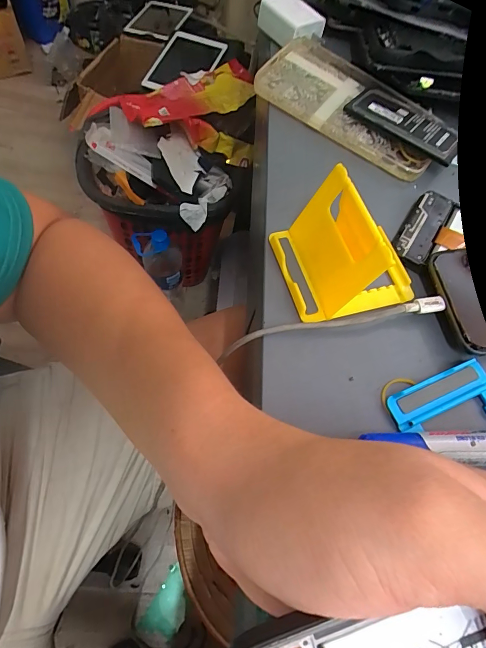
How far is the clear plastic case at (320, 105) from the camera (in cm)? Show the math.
Endpoints: (265, 63), (430, 162)
Actual size ≈ 16.3 cm
Size in the image = √((430 − 265)² + (162 − 63)²) = 192 px
Focal length ≈ 380 px
Distance = focal length × actual size / size in the image = 380 × 16.3 / 192 = 32.3 cm
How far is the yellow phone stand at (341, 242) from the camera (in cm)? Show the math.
Endpoints: (335, 166), (409, 301)
Actual size ≈ 9.3 cm
Size in the image = √((409 − 335)² + (301 − 166)²) = 154 px
Distance = focal length × actual size / size in the image = 380 × 9.3 / 154 = 22.9 cm
